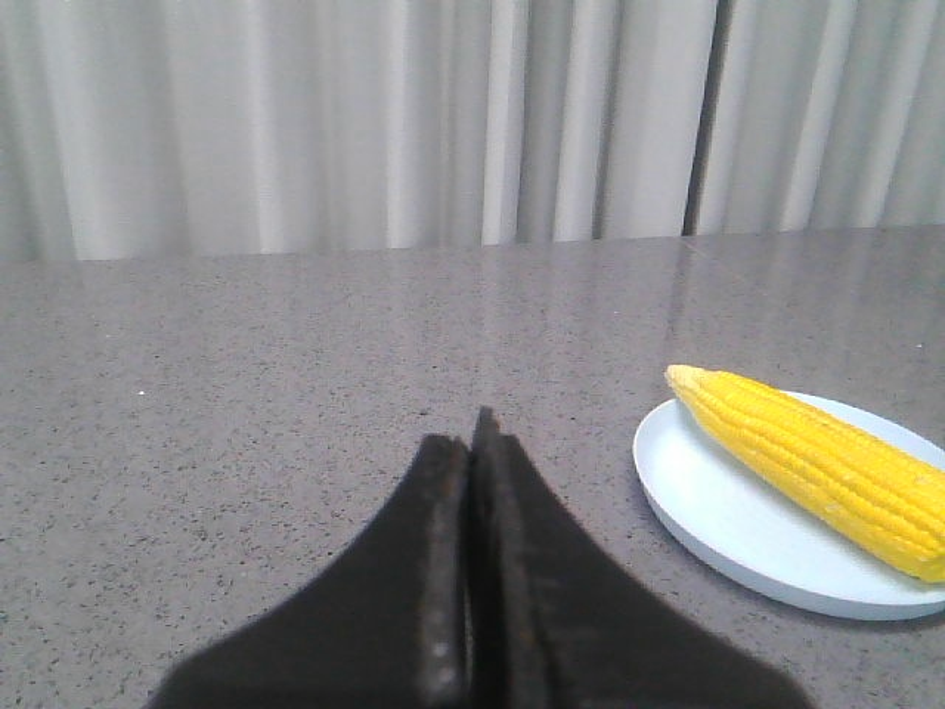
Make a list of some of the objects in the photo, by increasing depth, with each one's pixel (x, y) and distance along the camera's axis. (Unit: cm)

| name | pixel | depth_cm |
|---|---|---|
| yellow corn cob | [891, 502] | 33.9 |
| white plate | [739, 525] | 37.7 |
| white curtain | [129, 127] | 68.4 |

